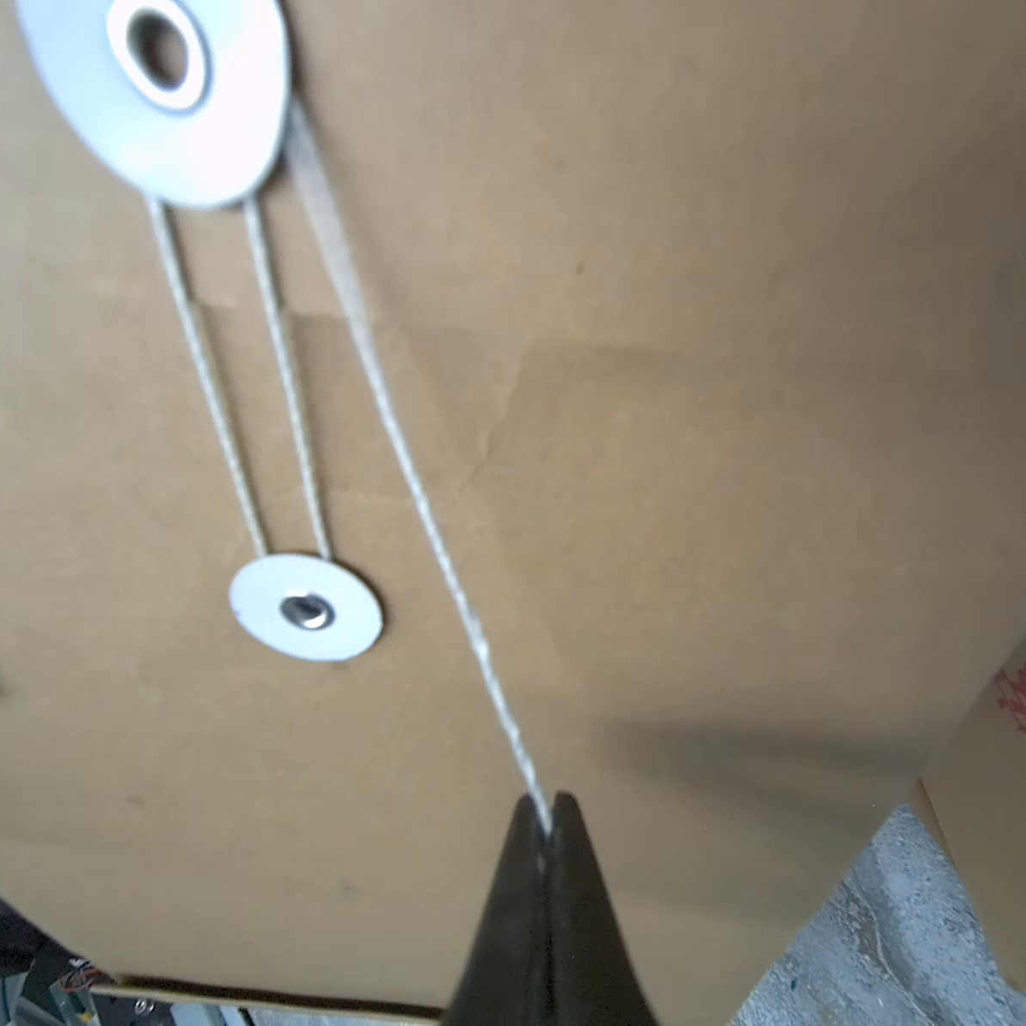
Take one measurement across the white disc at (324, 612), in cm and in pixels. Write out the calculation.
Physical size: about 2.5 cm
Edges: (230, 584), (381, 630)
Size in pixels = sqrt((381 - 230)^2 + (630 - 584)^2) = 158 px
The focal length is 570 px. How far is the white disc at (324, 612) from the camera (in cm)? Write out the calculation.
Depth = focal length * physical size / size in pixels = 570 * 2.5 / 158 = 9.0 cm
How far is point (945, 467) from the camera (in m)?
0.072
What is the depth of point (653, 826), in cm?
12.8
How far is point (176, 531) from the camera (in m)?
0.089
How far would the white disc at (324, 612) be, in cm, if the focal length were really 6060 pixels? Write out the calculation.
Depth = focal length * physical size / size in pixels = 6060 * 2.5 / 158 = 95.9 cm
